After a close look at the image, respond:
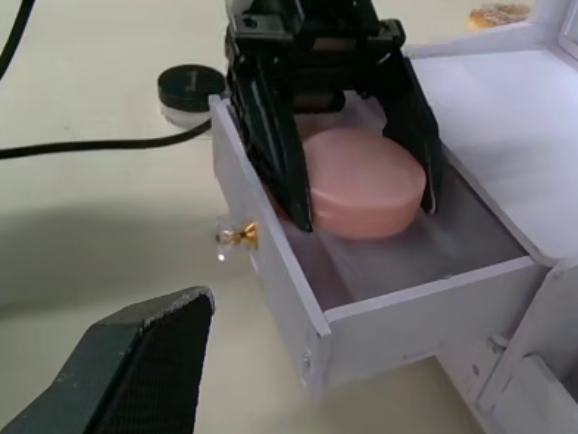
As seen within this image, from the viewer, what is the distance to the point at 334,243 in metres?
0.25

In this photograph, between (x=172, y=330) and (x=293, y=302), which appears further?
(x=293, y=302)

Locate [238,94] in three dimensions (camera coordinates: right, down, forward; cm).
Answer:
(-1.9, -4.9, 24.3)

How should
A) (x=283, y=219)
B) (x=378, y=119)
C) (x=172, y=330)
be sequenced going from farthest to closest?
(x=378, y=119), (x=283, y=219), (x=172, y=330)

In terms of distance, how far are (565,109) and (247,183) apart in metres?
0.17

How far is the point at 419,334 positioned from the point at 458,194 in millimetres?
70

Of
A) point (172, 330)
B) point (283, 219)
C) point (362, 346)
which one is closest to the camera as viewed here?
point (172, 330)

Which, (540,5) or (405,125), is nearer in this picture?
(405,125)

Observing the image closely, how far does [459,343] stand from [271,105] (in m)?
0.12

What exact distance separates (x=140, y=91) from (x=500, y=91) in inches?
11.90

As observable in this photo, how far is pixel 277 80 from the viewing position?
0.790ft

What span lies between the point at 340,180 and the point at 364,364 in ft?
0.24

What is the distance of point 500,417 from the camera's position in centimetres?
26.1

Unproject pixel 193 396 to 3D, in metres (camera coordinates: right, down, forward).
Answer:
(-0.015, 0.028, 0.091)

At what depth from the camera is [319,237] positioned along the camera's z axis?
253 millimetres

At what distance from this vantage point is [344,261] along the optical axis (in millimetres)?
246

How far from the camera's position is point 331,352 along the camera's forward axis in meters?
0.19

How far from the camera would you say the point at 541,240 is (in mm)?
211

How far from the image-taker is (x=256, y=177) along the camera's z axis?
9.36 inches

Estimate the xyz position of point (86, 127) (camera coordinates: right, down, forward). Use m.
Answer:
(-0.147, -0.065, 0.448)

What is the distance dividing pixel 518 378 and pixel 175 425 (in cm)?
20.6

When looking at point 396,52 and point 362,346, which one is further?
point 396,52

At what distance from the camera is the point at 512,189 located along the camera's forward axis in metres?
0.23
